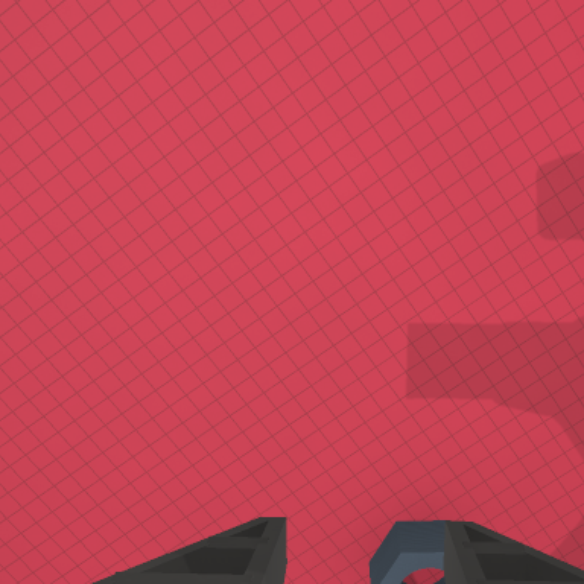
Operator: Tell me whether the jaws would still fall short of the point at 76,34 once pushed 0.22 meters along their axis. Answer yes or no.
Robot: No.
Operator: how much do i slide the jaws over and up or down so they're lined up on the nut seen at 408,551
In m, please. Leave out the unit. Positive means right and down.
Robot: 0.015, 0.085
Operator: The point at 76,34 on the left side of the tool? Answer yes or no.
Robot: Yes.
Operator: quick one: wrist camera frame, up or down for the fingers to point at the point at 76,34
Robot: up
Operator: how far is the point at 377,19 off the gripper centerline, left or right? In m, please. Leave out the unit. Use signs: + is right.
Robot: 0.003
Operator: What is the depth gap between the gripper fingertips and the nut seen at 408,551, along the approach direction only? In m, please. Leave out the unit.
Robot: 0.116
